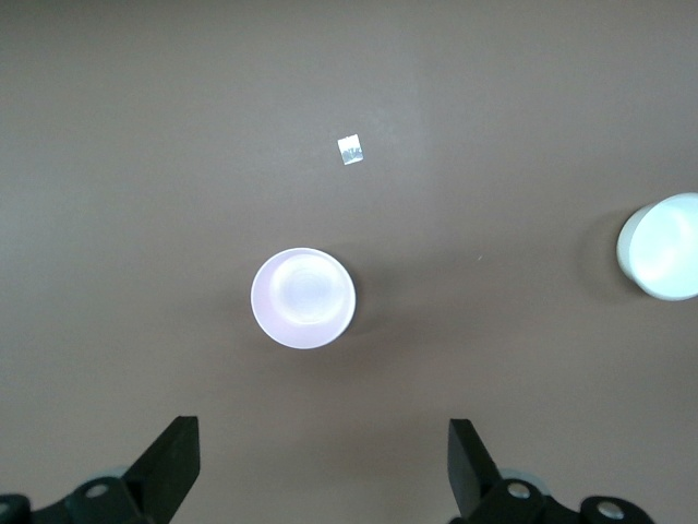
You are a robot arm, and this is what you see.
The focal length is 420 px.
For this image, determine the depth of the spot at pixel 423,32. [cm]
46.6 centimeters
depth of the spot at pixel 359,419
[cm]
54.7 centimeters
So how far away from us is the spot at pixel 341,270 in this picture, in cm?
50.1 centimeters
Report the point-to-point distance between the spot at pixel 423,32 and the spot at pixel 366,337. [cm]
36.0 centimeters
If I'm looking through this camera, how far away is the spot at pixel 40,345, in cm?
52.7 centimeters
Give the depth of the spot at pixel 3,200 relative to the camera. [cm]
49.8 centimeters
Find the distance between the spot at pixel 189,502 and the camera. [cm]
56.7 centimeters
